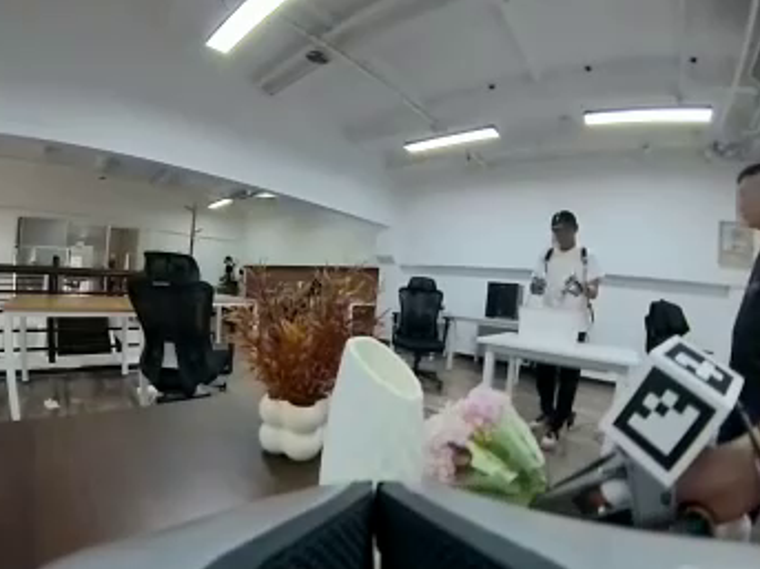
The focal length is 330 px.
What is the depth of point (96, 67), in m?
2.162
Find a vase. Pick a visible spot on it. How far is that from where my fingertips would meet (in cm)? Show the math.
Where the fingertips would meet: at (388, 468), depth ≈ 11.0 cm
Vase: at (371, 415), depth ≈ 20.7 cm
Forward = object depth − fingertip depth = 20.7 − 11.0 = 9.7 cm
Right of the fingertips ≈ -0.4 cm
Down from the fingertips ≈ 1.1 cm
Distance = √(forward² + right² + down²) = √(9.7² + (-0.4)² + 1.1²) = 9.8 cm
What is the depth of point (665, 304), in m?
2.620
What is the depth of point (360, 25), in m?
2.486
